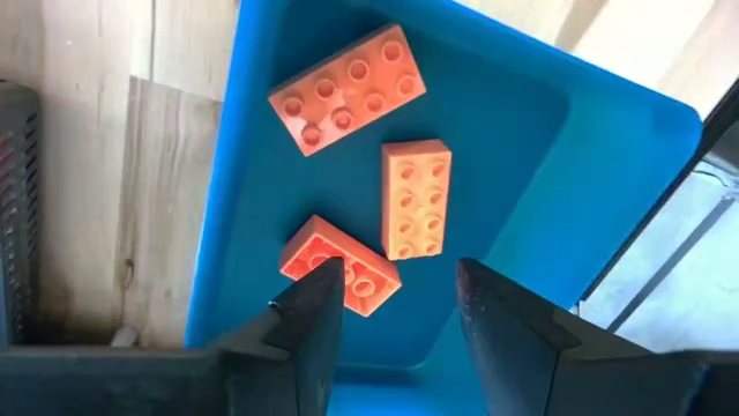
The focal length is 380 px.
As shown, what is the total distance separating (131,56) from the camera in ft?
0.533

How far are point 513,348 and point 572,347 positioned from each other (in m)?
0.015

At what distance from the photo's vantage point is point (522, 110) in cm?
20.7

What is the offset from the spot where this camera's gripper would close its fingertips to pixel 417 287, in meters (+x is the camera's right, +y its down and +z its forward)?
(0.022, 0.034, 0.152)

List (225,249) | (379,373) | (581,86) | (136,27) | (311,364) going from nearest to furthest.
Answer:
(311,364) → (136,27) → (581,86) → (225,249) → (379,373)

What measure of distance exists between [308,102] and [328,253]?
8.1 cm

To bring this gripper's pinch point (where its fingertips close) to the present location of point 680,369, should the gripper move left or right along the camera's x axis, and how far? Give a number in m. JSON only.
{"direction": "right", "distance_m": 0.022}

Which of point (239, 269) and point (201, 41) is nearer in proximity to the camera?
point (201, 41)

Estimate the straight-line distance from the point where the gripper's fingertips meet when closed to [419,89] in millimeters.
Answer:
93

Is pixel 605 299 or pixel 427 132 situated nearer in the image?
pixel 427 132

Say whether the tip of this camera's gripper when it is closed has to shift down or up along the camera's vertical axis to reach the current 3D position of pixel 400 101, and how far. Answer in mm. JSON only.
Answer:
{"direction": "up", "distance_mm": 68}

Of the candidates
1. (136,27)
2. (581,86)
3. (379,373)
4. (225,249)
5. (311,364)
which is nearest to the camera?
(311,364)

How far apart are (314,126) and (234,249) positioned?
0.096 m

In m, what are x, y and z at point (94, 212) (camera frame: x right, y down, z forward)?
(-0.146, 0.000, 0.195)

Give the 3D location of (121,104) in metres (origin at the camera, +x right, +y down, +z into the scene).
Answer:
(-0.116, -0.049, 0.172)

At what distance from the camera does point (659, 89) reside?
21.7cm

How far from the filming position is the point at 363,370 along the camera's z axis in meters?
0.297

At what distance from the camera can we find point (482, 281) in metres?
0.087

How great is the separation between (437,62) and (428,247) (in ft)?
0.321

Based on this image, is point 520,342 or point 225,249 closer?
point 520,342

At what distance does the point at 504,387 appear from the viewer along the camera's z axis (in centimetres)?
7.7

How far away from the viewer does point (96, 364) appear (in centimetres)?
3.5

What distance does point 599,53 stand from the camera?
0.654 feet

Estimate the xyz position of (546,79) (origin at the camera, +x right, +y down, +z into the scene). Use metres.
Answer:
(0.093, -0.070, 0.198)

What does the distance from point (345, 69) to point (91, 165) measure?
0.135m

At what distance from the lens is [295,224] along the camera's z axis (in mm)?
217

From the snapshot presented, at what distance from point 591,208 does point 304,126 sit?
0.158m
